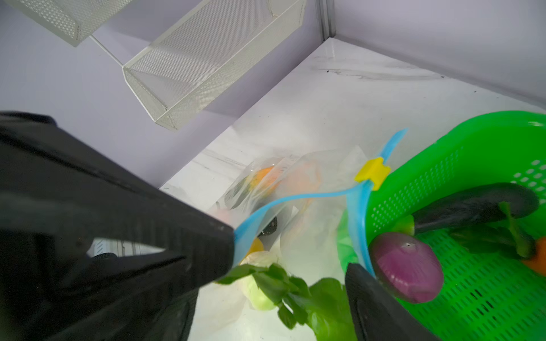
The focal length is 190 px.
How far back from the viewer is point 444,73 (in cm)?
36.9

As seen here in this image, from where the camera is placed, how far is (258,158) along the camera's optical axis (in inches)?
17.27

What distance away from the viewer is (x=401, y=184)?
0.227 metres

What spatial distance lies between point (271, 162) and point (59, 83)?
0.406 metres

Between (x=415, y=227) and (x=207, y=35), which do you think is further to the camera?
(x=207, y=35)

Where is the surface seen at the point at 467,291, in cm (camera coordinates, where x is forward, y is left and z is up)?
(22.9, -23.6, -14.2)

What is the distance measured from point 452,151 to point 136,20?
1.701 ft

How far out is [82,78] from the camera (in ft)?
1.149

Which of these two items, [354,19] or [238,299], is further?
[354,19]

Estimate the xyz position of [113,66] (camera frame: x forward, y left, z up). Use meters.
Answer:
(0.362, 0.295, 0.175)

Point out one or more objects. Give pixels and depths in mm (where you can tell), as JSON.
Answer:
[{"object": "yellow slider", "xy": [372, 172]}, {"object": "eggplant", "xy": [473, 207], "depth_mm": 233}, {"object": "purple onion", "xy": [406, 266], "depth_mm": 210}]

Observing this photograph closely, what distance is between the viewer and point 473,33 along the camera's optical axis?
319 millimetres

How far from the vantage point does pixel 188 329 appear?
0.086 metres

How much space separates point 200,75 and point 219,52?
0.064 metres

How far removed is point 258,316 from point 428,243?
26.7 centimetres

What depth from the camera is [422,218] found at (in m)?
0.254

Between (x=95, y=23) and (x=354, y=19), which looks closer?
(x=95, y=23)

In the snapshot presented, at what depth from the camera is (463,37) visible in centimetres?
33.2
